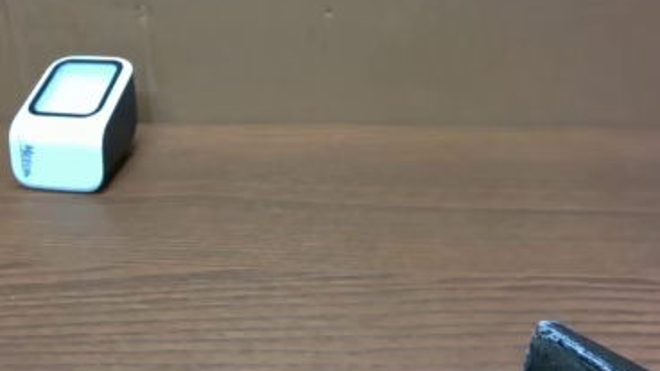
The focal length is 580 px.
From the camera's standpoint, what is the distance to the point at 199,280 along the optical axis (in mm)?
400

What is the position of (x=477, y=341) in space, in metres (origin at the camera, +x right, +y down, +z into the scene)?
(0.084, 0.091, 0.366)

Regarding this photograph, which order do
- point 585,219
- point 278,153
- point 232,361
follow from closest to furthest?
point 232,361
point 585,219
point 278,153

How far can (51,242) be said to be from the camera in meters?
0.43

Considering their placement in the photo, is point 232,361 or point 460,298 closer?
point 232,361

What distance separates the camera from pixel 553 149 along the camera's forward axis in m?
0.60

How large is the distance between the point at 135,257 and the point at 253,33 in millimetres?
284

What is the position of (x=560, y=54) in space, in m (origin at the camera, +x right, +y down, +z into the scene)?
(0.231, -0.134, 0.623)

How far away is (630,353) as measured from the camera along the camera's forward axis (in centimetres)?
36.5

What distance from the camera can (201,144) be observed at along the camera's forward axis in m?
0.59

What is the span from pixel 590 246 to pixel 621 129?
24.3cm

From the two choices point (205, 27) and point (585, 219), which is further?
point (205, 27)

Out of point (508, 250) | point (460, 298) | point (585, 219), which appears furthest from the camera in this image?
point (585, 219)

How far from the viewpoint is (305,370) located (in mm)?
336

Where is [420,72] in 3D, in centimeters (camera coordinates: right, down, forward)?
(9.2, -11.9, 62.4)

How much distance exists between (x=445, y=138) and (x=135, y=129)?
0.32 metres

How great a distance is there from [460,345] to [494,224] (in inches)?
5.56

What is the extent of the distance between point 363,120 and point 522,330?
0.32m

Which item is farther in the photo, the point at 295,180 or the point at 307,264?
the point at 295,180

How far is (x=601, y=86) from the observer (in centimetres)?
64.2

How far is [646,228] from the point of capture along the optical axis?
0.48 m

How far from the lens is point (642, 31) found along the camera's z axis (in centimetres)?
61.5
